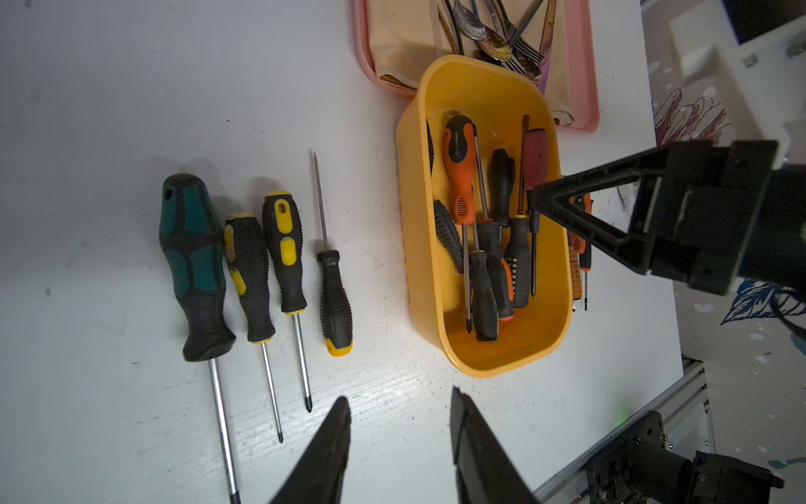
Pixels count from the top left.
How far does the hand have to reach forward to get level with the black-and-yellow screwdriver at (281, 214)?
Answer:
4.8 inches.
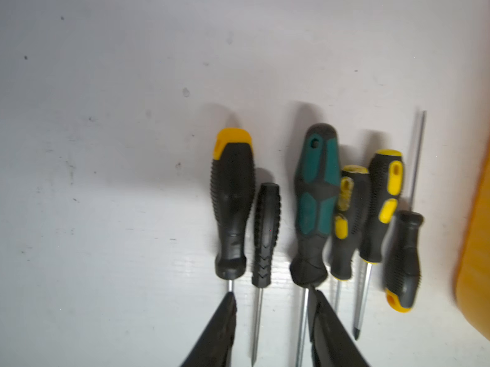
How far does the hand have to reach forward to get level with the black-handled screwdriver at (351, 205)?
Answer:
2.3 inches.
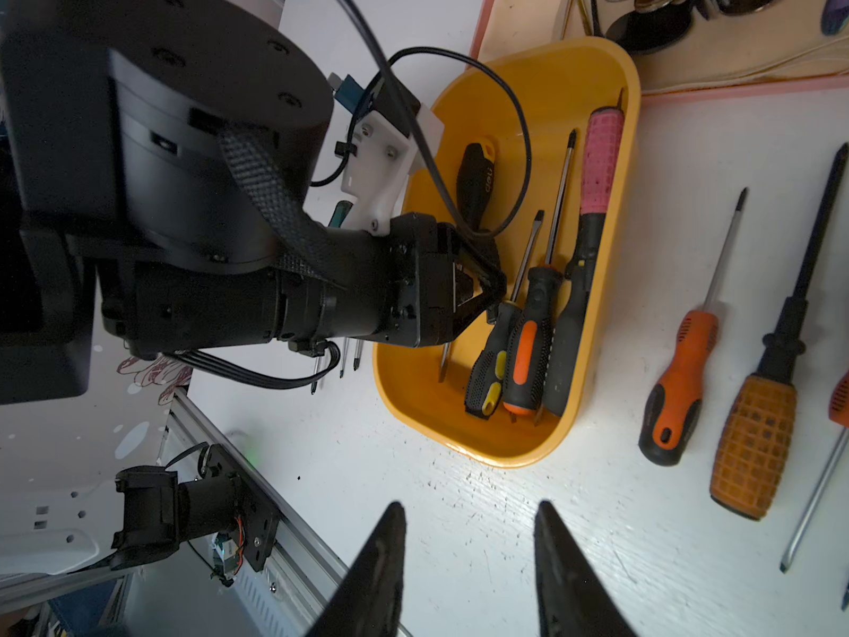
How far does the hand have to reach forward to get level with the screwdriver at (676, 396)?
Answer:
3.7 inches.
